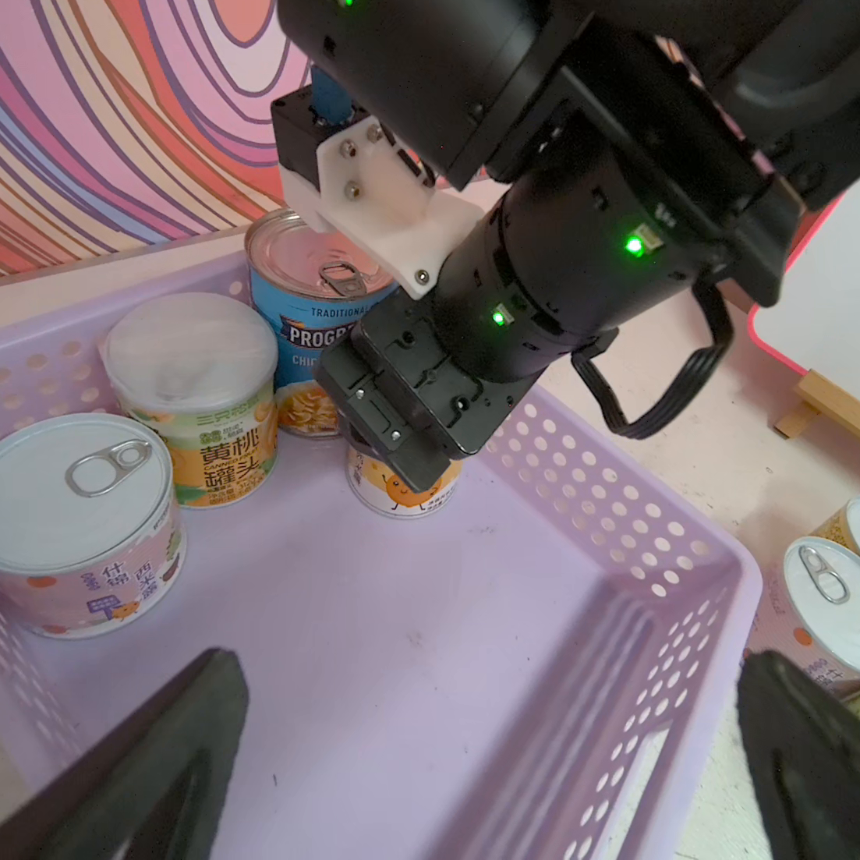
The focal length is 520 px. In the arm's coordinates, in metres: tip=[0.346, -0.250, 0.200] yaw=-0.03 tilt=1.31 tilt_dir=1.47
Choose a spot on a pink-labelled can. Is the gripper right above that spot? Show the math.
Pink-labelled can: at (68, 526)
Going straight down, the gripper lands at: (380, 857)
Gap right in the image: about -0.146 m
Gap up in the image: about 0.085 m
Image right, in the arm's axes = (cos(yaw), sin(yaw)) = (cos(-0.03), sin(-0.03)) = (1.000, -0.030)
Image up, in the arm's axes = (-sin(yaw), cos(yaw)) = (0.030, 1.000)
Move = gap right * image right + gap up * image up = -0.146 * (1.000, -0.030) + 0.085 * (0.030, 1.000) = (-0.143, 0.089) m
Target = tip + move = (0.346, -0.250) + (-0.143, 0.089) = (0.203, -0.161) m
Distance to move = sqrt((-0.143)^2 + 0.089^2) = 0.168 m
Lined up (within 0.02 m)? 0.168 >= 0.02, so no
